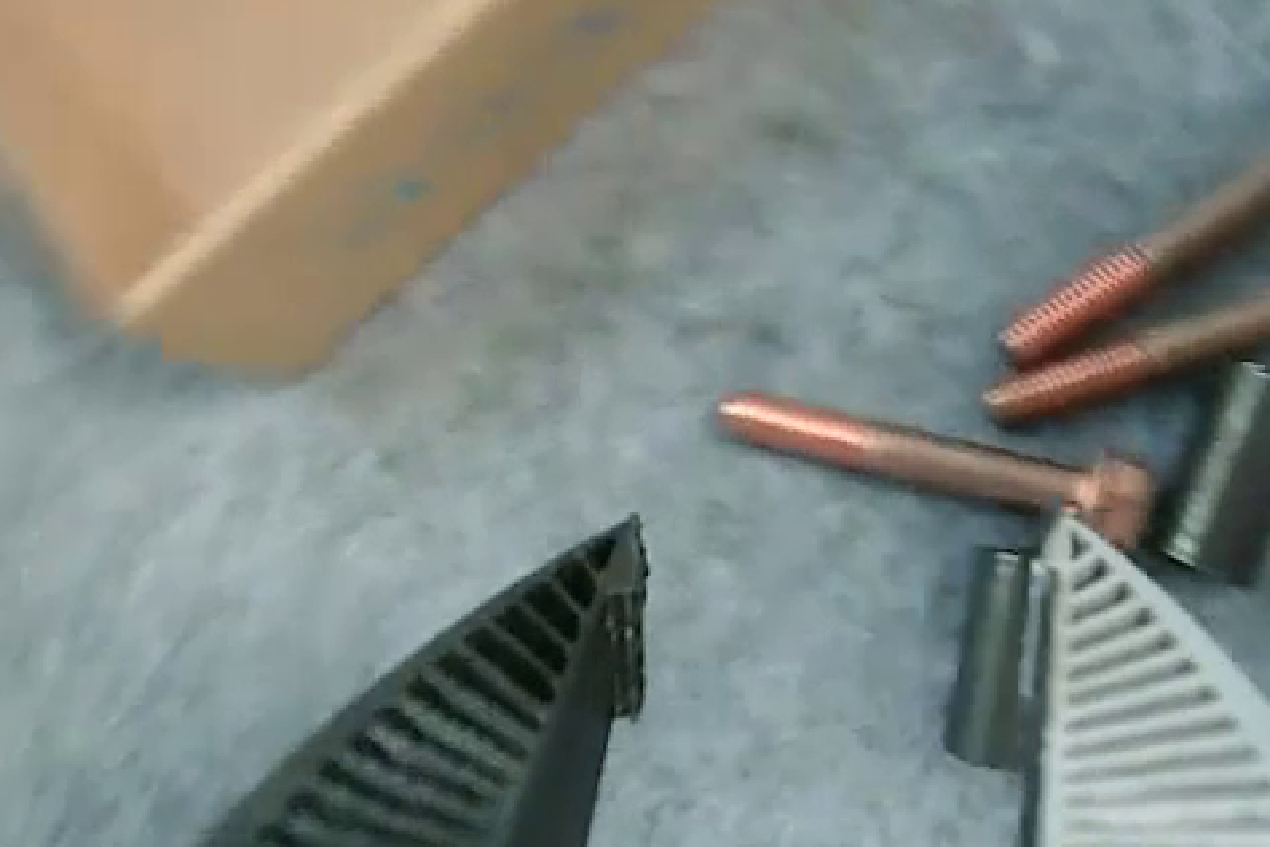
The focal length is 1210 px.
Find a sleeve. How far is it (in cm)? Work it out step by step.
Location: (995, 655)
Edges: (980, 766), (997, 549)
Span in the image = √((997 - 980)² + (766 - 549)²) = 218 px
Physical span ≈ 3.6 cm
Distance from the camera = focal length × physical span / span in the image = 1210 × 3.6 / 218 = 20.0 cm
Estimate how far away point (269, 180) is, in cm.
19.7
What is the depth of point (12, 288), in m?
0.273
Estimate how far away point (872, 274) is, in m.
0.231
